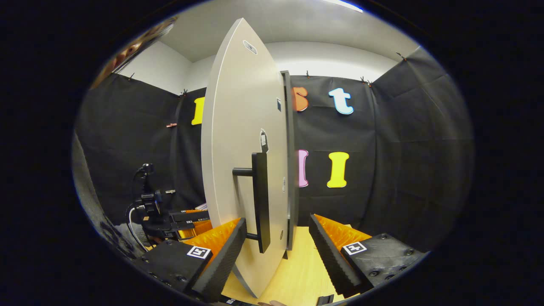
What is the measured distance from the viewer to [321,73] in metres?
0.961

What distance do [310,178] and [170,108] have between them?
1.505m

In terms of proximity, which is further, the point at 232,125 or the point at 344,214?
the point at 344,214

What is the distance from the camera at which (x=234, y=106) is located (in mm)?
162

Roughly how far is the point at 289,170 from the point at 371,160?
89.0 cm

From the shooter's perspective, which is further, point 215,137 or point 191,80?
point 191,80

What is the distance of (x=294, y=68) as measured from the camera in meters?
1.009

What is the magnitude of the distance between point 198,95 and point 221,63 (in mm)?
1257

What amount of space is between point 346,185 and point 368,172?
9.24 inches

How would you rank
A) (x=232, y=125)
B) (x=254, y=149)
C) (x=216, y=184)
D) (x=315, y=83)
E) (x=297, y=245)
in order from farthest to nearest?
(x=315, y=83), (x=297, y=245), (x=254, y=149), (x=232, y=125), (x=216, y=184)

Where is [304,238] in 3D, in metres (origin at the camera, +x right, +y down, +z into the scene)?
(0.194, 0.579, 0.683)

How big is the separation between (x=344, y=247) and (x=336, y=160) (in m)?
0.986

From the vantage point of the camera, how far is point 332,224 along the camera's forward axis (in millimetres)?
108

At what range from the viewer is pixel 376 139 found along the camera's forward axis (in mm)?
877

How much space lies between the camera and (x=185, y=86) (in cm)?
110.4

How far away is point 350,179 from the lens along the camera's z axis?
94.3 centimetres

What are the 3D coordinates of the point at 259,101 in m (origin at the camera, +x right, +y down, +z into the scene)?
(-0.024, -0.116, 0.237)

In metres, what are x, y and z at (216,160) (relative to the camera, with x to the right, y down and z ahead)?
(-0.058, 0.005, 0.132)

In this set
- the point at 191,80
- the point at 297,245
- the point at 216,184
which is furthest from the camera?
the point at 191,80

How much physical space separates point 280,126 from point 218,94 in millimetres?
249

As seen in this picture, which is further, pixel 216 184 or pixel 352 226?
pixel 352 226

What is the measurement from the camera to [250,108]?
0.204 metres

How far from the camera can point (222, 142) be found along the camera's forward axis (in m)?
0.141
